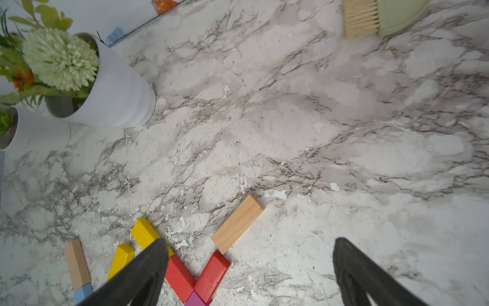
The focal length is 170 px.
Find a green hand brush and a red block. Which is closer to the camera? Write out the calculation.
Green hand brush: at (382, 17), depth ≈ 22.8 cm
Red block: at (211, 277), depth ≈ 25.6 cm
Comparison: 22.8 < 25.6
Closer to the camera: green hand brush
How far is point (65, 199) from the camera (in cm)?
40.7
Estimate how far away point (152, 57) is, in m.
0.373
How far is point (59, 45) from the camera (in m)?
0.190
